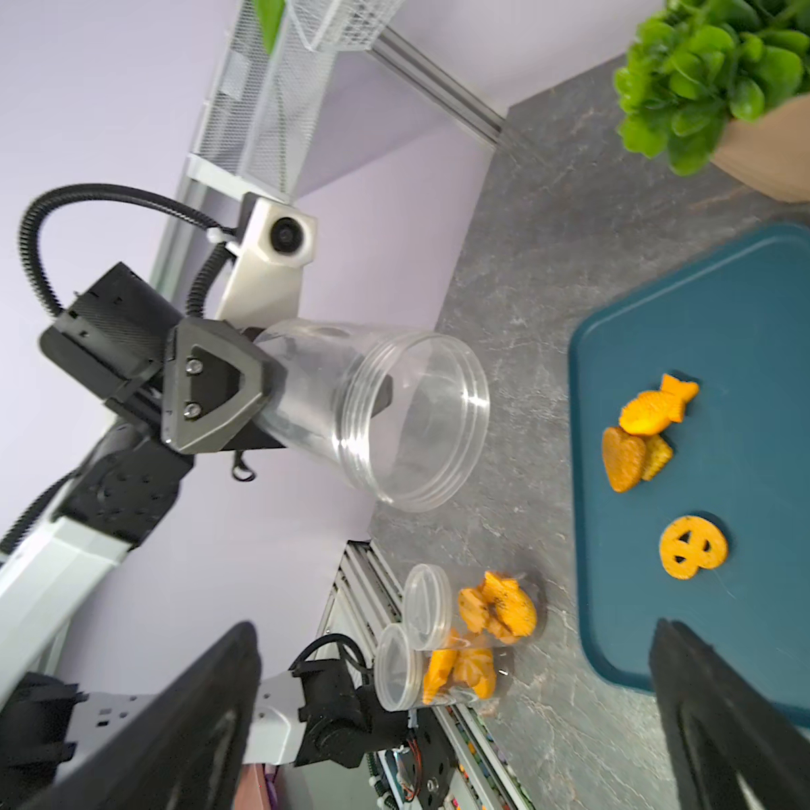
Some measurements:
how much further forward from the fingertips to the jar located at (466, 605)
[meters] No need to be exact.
0.23 m
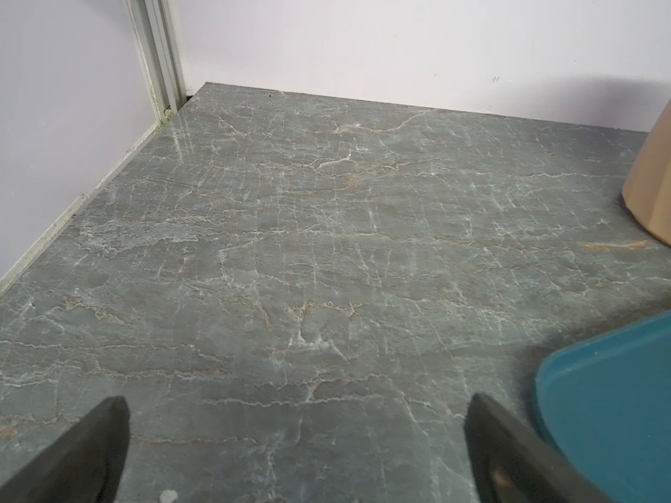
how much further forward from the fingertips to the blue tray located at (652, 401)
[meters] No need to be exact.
0.06 m
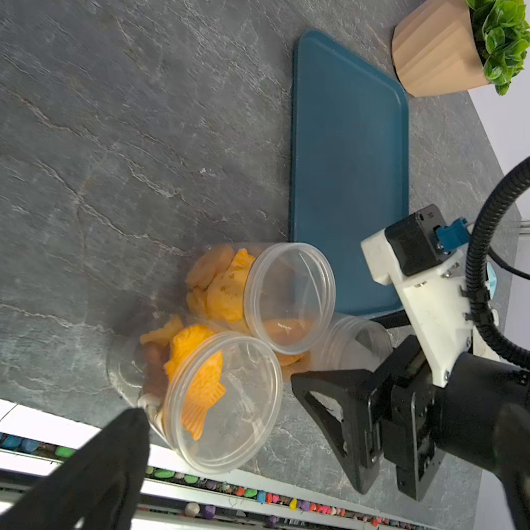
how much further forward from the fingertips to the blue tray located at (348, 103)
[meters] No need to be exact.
0.39 m
